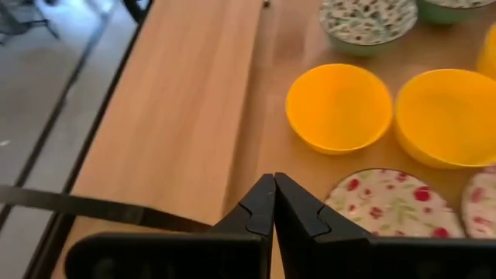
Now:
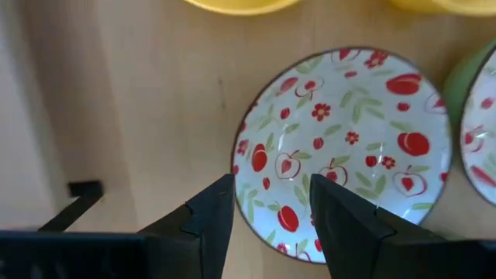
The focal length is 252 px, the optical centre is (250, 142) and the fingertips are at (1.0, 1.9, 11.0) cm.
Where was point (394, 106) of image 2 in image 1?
[422, 210]
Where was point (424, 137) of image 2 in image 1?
[445, 231]
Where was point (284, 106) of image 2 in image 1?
[351, 202]
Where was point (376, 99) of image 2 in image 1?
[410, 207]
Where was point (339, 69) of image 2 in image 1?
[383, 182]
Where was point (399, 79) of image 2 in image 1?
[419, 190]
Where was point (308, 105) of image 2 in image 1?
[367, 207]
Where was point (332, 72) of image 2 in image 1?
[380, 184]
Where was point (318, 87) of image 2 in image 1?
[372, 195]
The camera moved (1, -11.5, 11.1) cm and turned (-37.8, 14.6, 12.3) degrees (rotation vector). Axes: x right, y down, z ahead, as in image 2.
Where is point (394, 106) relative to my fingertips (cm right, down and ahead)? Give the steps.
In image 1: (422, 210)
Lens distortion: small
Corrected for the turn = (422, 210) rotated by (37.8, -14.6, -12.3) degrees = (341, 8)
Disparity in y = 8 - 106 = -98 px
Pixels from centre = 8 - 142 = -134 px
Depth = (focal length × move down - pixels from centre × move ahead) / disparity = (252 × (-11.5) - (-134) × 11.1) / (-98) = (-2898 - (-1487.4)) / (-98) = -1410.6 / (-98) = 14.4 cm
Right of the camera = (x - centre x) × depth / focal length = (394 - 250) × 14.4 / 252 = 8.2 cm
Down from the camera = (y - centre y) × depth / focal length = (106 - 142) × 14.4 / 252 = -2.1 cm
Offset = (right, down, depth) - fingertips = (8.2, -2.1, 14.4) - (1.0, 1.9, 11.0) = (7.2, -4.0, 3.4) cm
If I closed now, would that point be between the fingertips? no
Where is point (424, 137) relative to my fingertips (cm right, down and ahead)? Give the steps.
In image 1: (445, 231)
Lens distortion: small
Corrected for the turn = (445, 231) rotated by (37.8, -14.6, -12.3) degrees = (358, 25)
Disparity in y = 25 - 137 = -112 px
Pixels from centre = 25 - 142 = -117 px
Depth = (focal length × move down - pixels from centre × move ahead) / disparity = (252 × (-11.5) - (-117) × 11.1) / (-112) = (-2898 - (-1298.7)) / (-112) = -1599.3 / (-112) = 14.3 cm
Right of the camera = (x - centre x) × depth / focal length = (424 - 250) × 14.3 / 252 = 9.9 cm
Down from the camera = (y - centre y) × depth / focal length = (137 - 142) × 14.3 / 252 = -0.3 cm
Offset = (right, down, depth) - fingertips = (9.9, -0.3, 14.3) - (1.0, 1.9, 11.0) = (8.9, -2.2, 3.3) cm
If I closed now, would that point be between the fingertips? no
